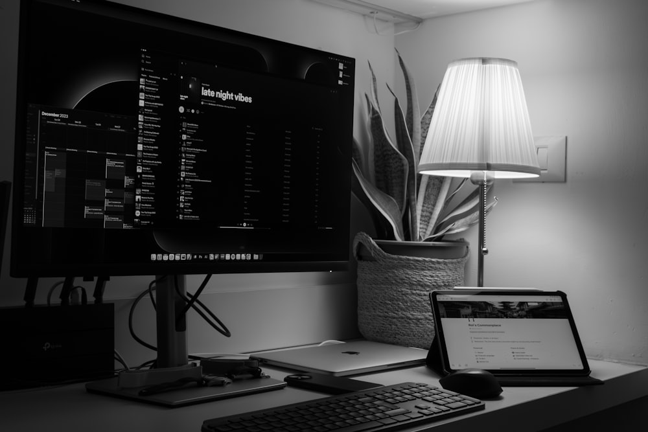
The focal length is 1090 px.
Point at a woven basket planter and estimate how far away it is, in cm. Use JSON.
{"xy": [404, 289], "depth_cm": 194.9}
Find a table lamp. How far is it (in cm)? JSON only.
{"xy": [481, 131], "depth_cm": 184.6}
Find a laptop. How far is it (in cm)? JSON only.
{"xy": [345, 357], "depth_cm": 181.0}
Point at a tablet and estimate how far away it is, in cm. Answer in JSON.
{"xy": [508, 335], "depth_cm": 175.2}
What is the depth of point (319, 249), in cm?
173.4
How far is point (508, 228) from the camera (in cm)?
206.0
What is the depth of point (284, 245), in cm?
169.2
